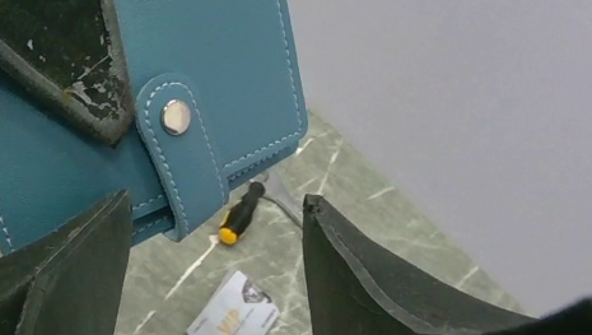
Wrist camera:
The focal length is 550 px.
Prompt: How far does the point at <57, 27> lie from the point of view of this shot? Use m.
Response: About 0.123 m.

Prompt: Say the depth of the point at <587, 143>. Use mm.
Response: About 635 mm.

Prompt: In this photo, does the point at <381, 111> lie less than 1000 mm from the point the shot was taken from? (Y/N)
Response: Y.

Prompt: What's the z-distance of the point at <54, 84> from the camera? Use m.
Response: About 0.123 m.

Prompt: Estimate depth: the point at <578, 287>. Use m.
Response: About 0.719 m.

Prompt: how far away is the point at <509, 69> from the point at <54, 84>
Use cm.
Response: About 59.1 cm.

